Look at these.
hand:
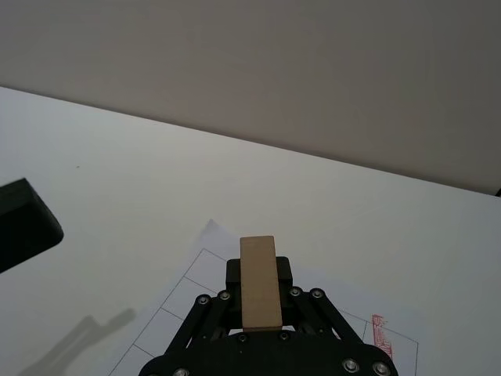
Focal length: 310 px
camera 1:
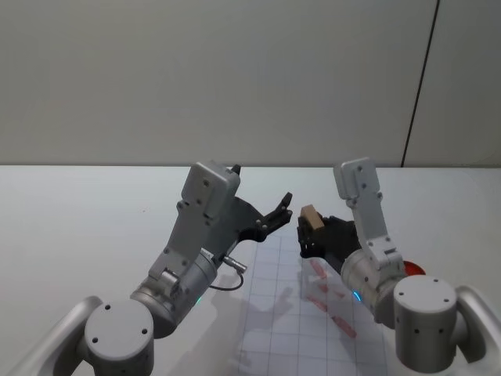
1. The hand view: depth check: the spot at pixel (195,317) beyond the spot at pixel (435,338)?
Nope
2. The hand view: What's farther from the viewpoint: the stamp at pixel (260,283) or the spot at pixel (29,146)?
The spot at pixel (29,146) is more distant.
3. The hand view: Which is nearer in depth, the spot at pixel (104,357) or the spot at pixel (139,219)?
The spot at pixel (104,357), by the look of it.
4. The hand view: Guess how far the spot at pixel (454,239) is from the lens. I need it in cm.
Around 31.1 cm.
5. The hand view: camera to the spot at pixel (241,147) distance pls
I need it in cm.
It's about 41.7 cm away.
